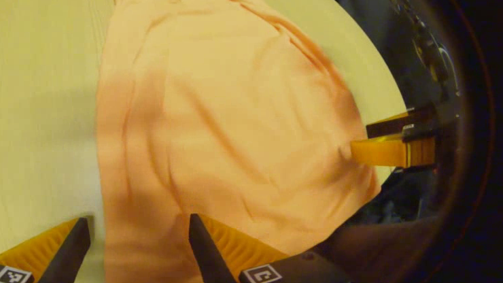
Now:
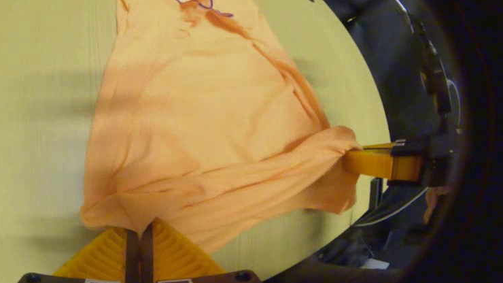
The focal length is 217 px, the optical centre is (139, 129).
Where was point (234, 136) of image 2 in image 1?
[242, 78]
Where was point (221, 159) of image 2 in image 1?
[235, 98]
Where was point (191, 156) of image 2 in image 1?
[203, 96]
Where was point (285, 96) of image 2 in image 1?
[283, 44]
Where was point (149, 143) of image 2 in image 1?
[158, 86]
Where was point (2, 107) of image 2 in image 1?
[8, 74]
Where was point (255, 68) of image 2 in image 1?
[249, 23]
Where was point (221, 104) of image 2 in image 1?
[223, 52]
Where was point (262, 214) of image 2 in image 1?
[292, 157]
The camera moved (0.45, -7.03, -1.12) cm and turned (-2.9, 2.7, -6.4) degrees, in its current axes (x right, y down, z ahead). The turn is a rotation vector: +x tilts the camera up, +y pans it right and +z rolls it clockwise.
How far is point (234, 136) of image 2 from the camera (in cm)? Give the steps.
In image 1: (242, 78)
Lens distortion: too large to triangulate
Depth by eye ≈ 22.5 cm
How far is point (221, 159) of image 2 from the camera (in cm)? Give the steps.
In image 1: (235, 98)
Lens distortion: too large to triangulate
Depth by eye ≈ 21.4 cm
